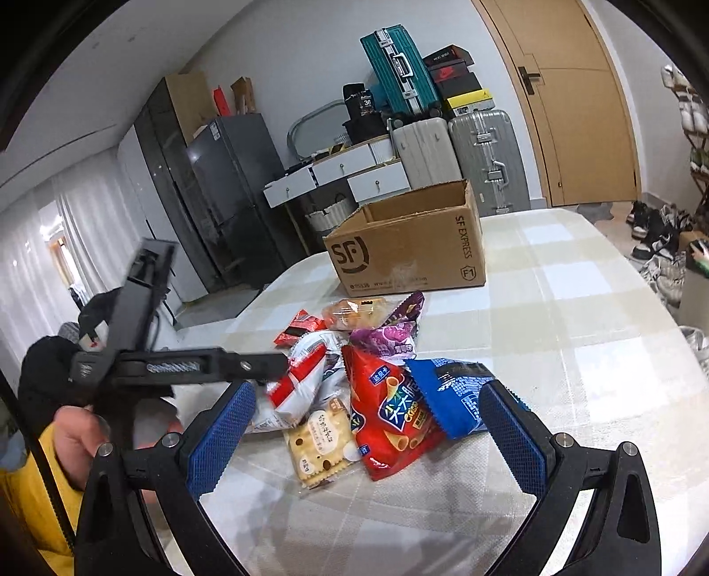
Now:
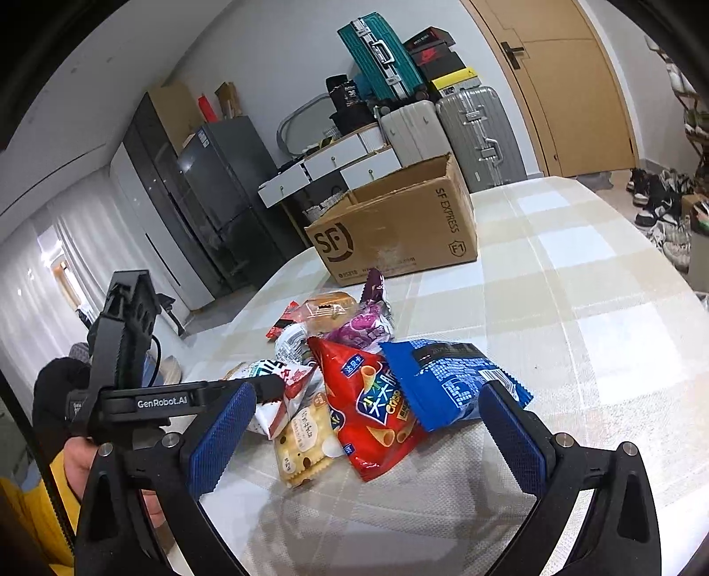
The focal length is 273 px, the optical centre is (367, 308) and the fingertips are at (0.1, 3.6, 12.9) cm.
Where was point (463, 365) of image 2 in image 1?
[477, 382]
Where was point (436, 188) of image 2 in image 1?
[456, 215]
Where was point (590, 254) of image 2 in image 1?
[589, 288]
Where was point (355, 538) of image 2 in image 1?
[369, 535]
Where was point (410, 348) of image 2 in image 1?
[432, 365]
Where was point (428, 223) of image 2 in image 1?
[444, 247]
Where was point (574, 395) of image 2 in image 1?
[568, 413]
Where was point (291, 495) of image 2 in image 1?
[306, 495]
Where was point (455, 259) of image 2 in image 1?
[465, 282]
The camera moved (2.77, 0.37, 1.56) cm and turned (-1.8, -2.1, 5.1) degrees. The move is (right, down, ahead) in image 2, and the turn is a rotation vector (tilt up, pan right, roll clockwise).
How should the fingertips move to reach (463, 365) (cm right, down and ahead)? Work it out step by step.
Match in image 1: (477, 382)
Lens distortion: too large to triangulate
Estimated depth ≈ 14.3 cm
Right of the camera ≈ 5.4 cm
Down from the camera ≈ 3.2 cm
Offset = (right, down, depth) - fingertips = (5.4, 3.2, 14.3) - (0.1, 3.6, 12.9) = (5.3, -0.4, 1.4) cm
Between the fingers? no
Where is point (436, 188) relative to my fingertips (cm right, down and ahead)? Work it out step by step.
Match in image 1: (456, 215)
Lens distortion: small
Corrected for the turn = (456, 215) rotated by (1.8, 2.1, -5.1) degrees = (459, 196)
Shift in x = 459 - 436 = 23 px
Pixels from centre = 459 - 367 = 92 px
Depth = (focal length × move right - pixels from centre × move ahead) / shift = (273 × 2.77 - 92 × 1.56) / 23 = (756.21 - 143.52) / 23 = 612.69 / 23 = 26.6 cm
Right of the camera ≈ 7.4 cm
Down from the camera ≈ -12.9 cm
Offset = (right, down, depth) - fingertips = (7.4, -12.9, 26.6) - (0.1, 3.6, 12.9) = (7.3, -16.5, 13.7) cm
Between the fingers? no
